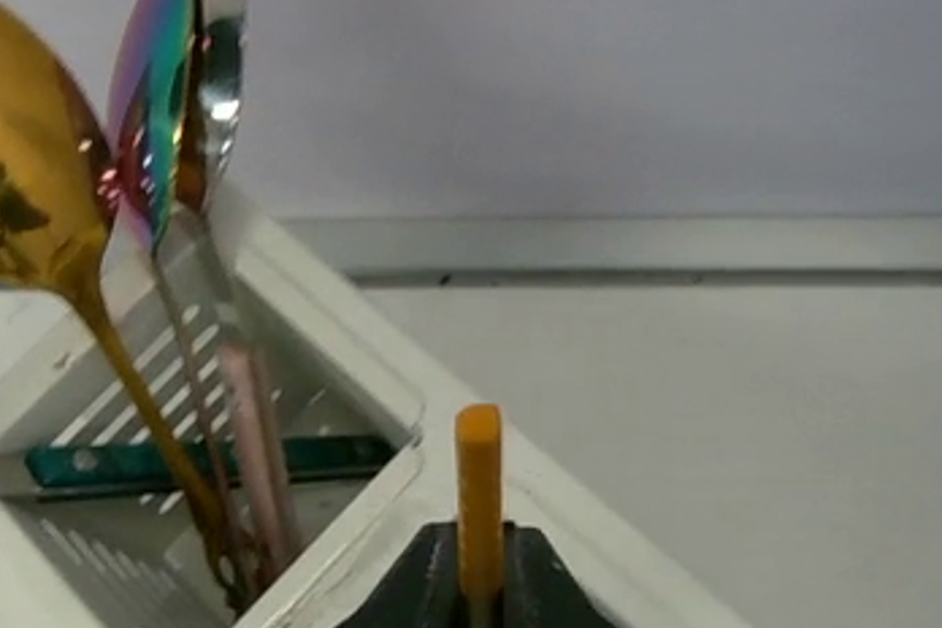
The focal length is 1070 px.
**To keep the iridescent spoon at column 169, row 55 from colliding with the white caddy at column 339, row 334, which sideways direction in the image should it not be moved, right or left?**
right

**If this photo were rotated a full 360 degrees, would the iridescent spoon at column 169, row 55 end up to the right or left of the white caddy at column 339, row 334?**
left

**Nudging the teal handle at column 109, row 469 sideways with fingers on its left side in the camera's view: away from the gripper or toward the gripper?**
toward the gripper

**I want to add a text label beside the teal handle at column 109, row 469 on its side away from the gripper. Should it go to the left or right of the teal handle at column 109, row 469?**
left

